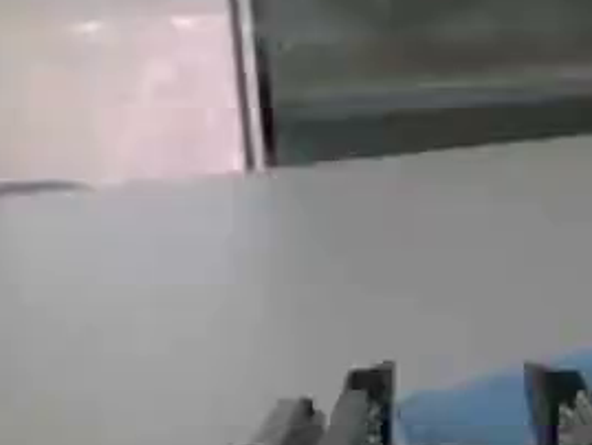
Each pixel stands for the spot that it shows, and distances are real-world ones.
The distance separating the spot at pixel (500, 192) and the spot at pixel (238, 280) is roughly 200 millimeters.
The spot at pixel (469, 274) lies at roughly 383 millimeters from the camera.
The spot at pixel (251, 340) sits 344 millimeters from the camera.
Between the spot at pixel (117, 31) and the spot at pixel (238, 280), the one lying at greater depth is the spot at pixel (117, 31).
The scene depth at the spot at pixel (84, 311) is 385 millimeters.
